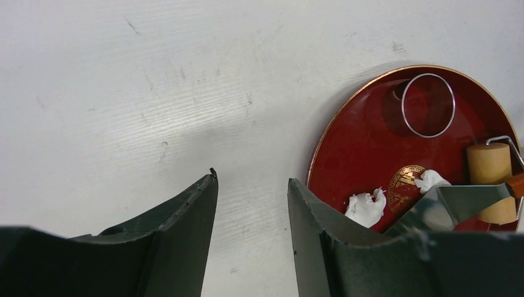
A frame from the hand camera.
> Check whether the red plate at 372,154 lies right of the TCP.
Yep
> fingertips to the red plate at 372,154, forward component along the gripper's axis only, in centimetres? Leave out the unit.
11.8
